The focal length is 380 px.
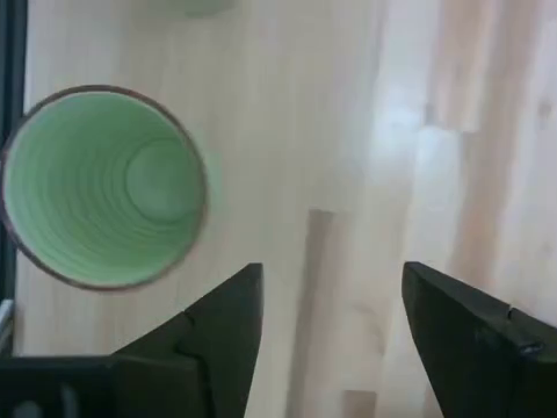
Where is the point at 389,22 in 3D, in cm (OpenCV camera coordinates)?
(8.7, -14.6, 29.1)

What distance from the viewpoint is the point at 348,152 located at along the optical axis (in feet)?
0.997

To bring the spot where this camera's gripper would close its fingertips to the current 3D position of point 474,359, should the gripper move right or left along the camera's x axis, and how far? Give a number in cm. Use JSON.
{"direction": "right", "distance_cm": 2.2}

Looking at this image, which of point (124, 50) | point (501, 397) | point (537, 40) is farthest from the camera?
point (537, 40)

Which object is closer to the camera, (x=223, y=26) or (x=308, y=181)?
(x=223, y=26)

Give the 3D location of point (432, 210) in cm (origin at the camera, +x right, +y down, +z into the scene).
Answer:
(12.9, 0.1, 30.9)

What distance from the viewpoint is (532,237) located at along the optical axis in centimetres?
31.1

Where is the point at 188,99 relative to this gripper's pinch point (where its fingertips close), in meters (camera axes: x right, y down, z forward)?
(-0.076, -0.093, 0.151)

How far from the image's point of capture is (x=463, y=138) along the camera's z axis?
11.87 inches

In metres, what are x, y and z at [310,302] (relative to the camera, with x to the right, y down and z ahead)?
(0.028, 0.079, 0.320)

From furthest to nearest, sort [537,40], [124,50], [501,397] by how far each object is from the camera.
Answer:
[537,40] > [124,50] > [501,397]

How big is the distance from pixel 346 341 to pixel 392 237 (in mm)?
99

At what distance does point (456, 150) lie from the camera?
0.993 feet

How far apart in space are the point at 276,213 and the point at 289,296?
72mm

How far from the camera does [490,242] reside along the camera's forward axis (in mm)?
312

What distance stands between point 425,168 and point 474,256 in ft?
0.285

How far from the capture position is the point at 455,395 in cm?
7.7

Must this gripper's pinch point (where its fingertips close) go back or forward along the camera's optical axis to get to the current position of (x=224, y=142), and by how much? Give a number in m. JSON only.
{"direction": "forward", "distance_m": 0.181}

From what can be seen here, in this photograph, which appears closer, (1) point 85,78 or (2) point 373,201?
(1) point 85,78

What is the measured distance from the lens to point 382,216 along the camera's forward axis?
1.017 ft

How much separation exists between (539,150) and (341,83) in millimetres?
174

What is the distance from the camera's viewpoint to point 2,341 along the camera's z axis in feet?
1.010

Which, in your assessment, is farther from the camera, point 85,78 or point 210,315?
point 85,78

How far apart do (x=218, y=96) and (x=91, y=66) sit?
0.278 feet

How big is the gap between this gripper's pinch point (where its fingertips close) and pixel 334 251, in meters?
0.209

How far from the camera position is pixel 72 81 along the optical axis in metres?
0.258

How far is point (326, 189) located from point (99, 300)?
0.686ft
